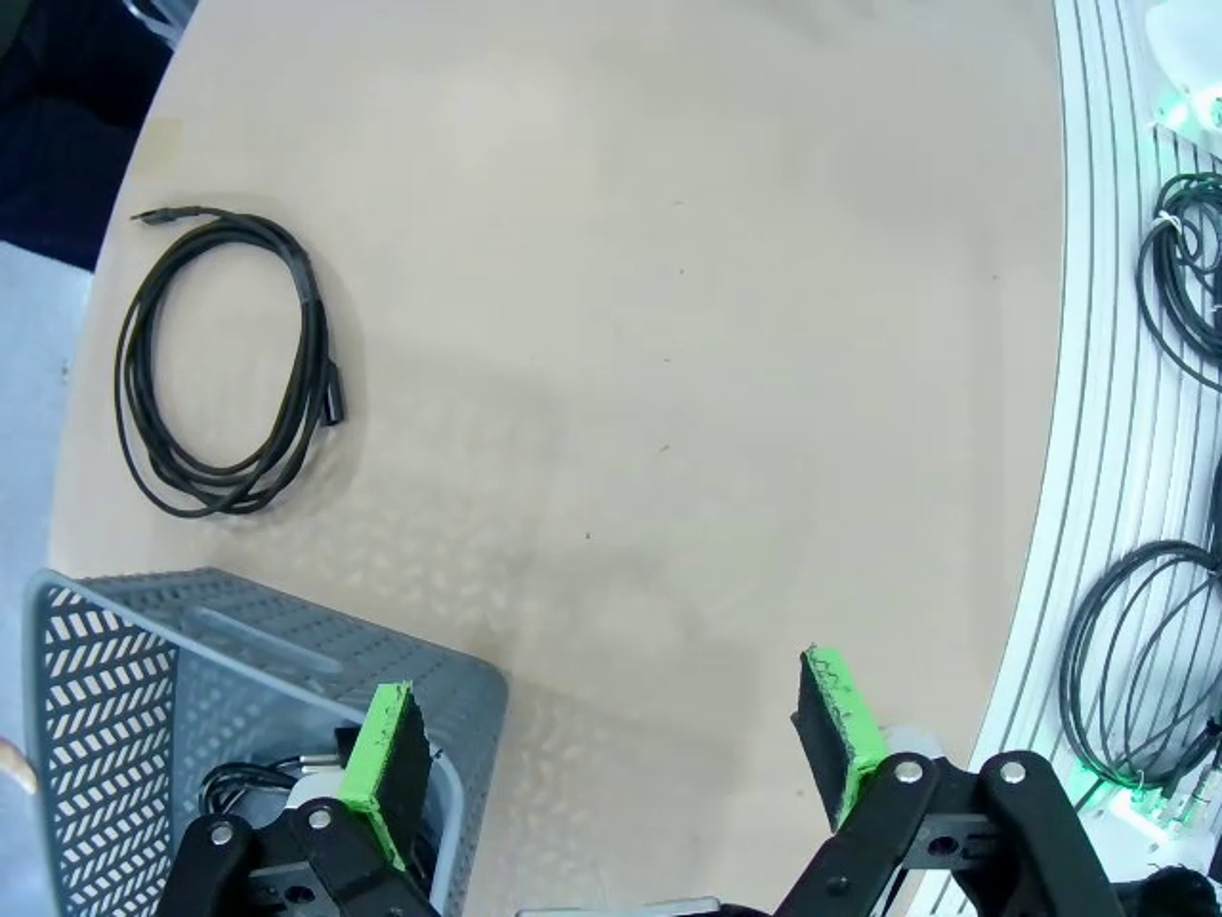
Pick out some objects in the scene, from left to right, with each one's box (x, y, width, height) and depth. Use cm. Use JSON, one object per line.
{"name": "gray plastic basket", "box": [25, 569, 483, 348], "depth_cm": 31.4}
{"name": "coiled black cable", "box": [113, 206, 233, 312], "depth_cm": 32.7}
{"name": "coiled black cable", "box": [197, 757, 103, 59], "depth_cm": 33.1}
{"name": "coiled black cable", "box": [1058, 174, 164, 623], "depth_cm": 44.9}

